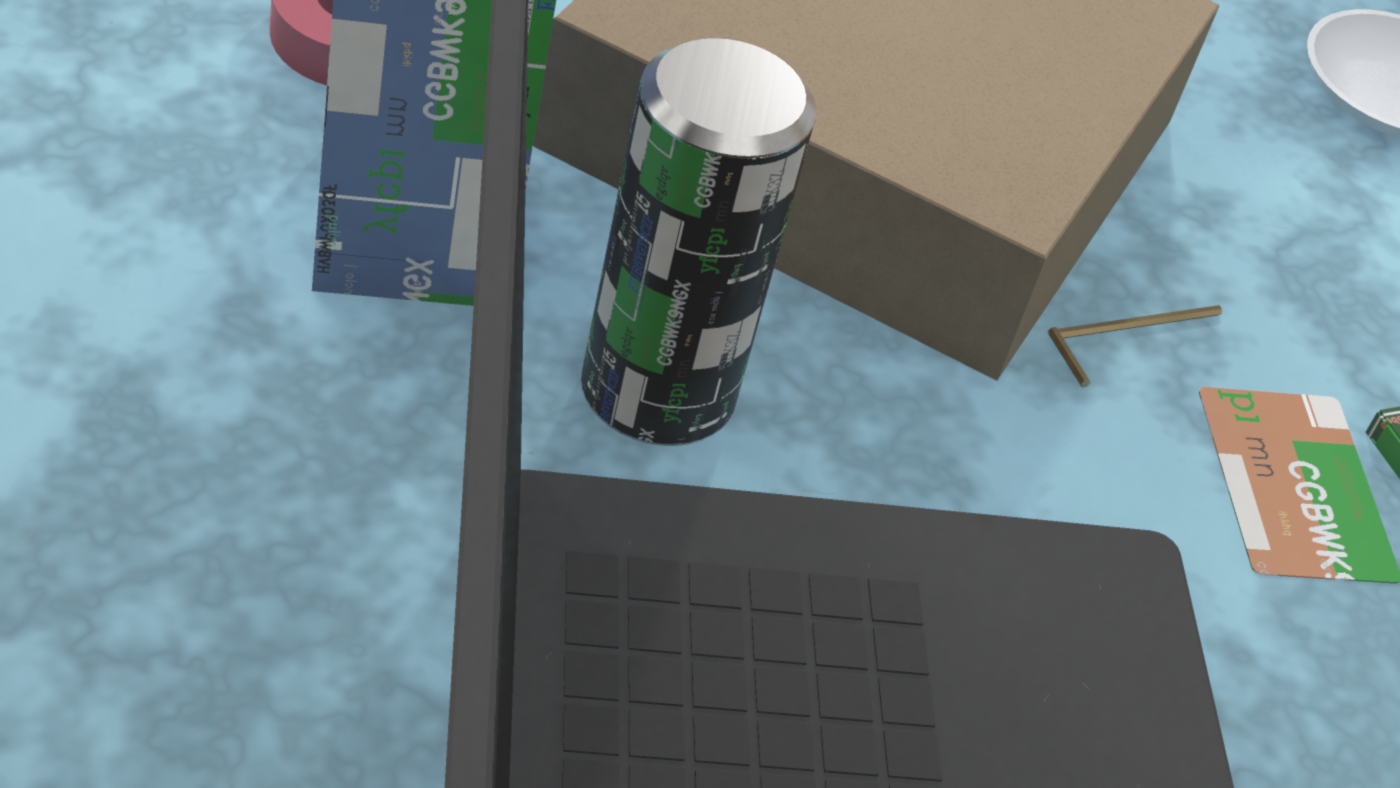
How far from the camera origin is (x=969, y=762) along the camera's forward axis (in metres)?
0.66

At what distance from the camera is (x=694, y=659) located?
663 mm

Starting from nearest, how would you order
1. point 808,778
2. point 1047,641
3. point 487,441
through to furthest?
point 487,441
point 808,778
point 1047,641

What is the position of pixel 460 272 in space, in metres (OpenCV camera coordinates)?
(-0.081, -0.041, 0.753)

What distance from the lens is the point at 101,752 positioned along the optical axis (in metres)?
0.62

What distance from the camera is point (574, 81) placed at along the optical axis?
799 mm

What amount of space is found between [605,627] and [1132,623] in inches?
6.68

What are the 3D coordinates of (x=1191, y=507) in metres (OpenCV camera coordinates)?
(0.168, 0.039, 0.761)

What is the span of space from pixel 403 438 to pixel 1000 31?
0.28 meters

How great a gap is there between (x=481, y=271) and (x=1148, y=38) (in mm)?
442

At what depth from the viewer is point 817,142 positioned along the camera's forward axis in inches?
30.05

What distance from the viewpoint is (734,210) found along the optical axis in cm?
65.7

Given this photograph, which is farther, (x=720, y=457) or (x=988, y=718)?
(x=720, y=457)

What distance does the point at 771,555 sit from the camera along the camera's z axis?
2.285ft

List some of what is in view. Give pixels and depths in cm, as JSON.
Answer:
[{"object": "hex key", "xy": [1116, 326], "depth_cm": 81.4}, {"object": "card", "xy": [1298, 486], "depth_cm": 77.6}]

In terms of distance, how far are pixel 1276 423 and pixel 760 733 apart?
0.839 ft

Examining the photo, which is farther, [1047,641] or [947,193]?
[947,193]

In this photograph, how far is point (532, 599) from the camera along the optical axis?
668 mm
